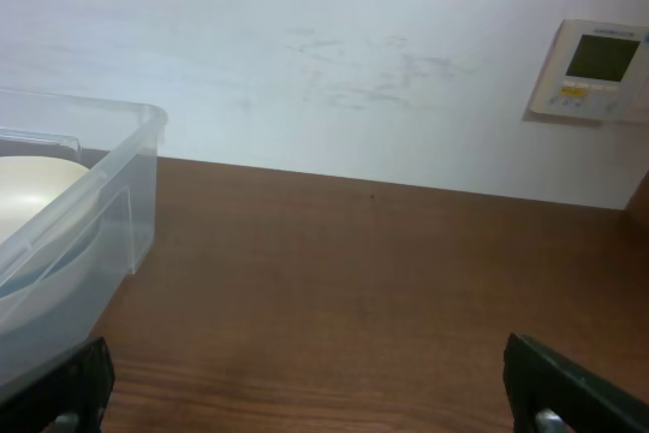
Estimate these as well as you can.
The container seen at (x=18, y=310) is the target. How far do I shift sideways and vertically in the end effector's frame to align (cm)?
Go 15.2 cm left and 6.3 cm down.
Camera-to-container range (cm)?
It's roughly 20.9 cm from the lens.
